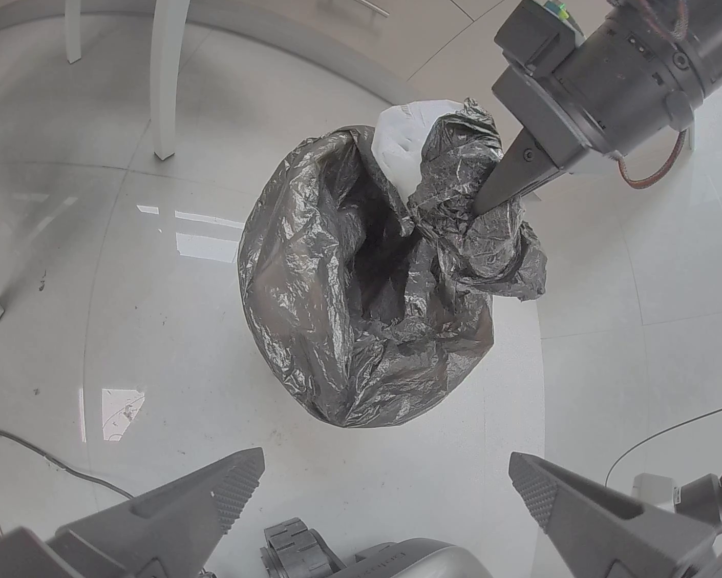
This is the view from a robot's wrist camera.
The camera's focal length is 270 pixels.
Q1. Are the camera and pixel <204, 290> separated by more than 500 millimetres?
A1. No

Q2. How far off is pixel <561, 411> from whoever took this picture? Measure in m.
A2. Around 0.756 metres

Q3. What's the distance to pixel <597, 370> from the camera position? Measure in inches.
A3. Around 27.1 inches

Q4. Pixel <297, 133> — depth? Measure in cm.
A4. Around 51.0 centimetres

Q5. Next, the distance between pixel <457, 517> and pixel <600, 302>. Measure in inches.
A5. Around 33.6 inches

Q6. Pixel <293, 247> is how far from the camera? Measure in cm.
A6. Around 16.8 centimetres

